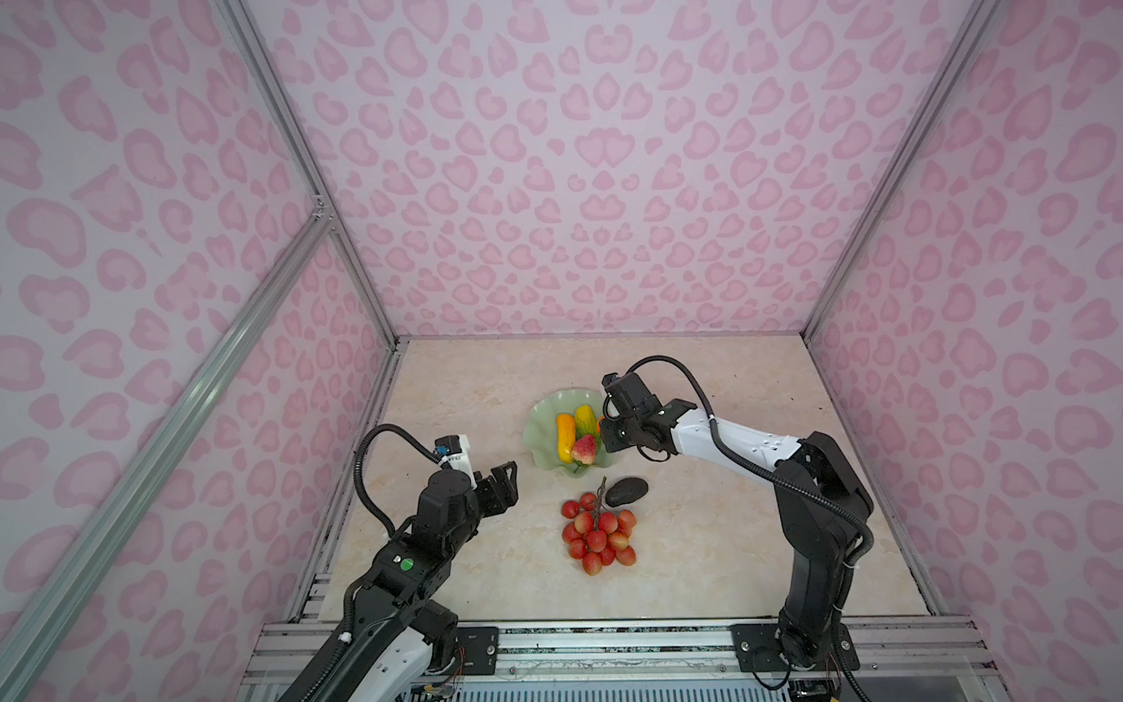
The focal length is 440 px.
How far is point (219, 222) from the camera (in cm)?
69.8
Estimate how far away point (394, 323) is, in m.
1.24
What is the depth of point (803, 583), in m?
0.59
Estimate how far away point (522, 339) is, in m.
1.24
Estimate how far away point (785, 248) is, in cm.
106.9
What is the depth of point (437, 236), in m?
1.03
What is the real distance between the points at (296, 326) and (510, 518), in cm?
58.1
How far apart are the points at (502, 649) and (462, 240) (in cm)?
85.7
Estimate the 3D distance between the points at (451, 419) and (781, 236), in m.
0.90
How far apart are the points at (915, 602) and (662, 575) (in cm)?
46.0
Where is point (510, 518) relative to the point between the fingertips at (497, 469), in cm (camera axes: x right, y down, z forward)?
0.6, 12.4, 11.0
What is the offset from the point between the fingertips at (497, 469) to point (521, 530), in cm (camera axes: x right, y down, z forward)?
3.2, 14.3, 9.3
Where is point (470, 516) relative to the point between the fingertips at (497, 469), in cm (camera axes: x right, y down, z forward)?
-0.4, 2.5, -18.4
